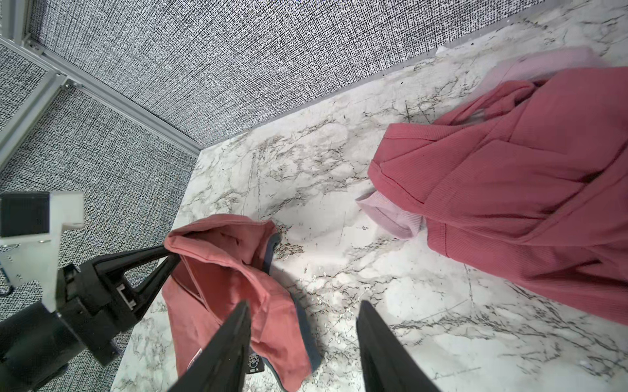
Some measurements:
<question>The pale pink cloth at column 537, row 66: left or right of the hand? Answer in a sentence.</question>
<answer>The pale pink cloth at column 537, row 66 lies to the gripper's right.</answer>
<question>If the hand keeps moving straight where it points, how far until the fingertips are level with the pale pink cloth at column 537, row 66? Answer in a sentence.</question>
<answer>Moving straight along its axis, the tool tip reaches the level of the pale pink cloth at column 537, row 66 after 225 millimetres.</answer>
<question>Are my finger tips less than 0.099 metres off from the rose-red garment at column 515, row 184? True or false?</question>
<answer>false</answer>
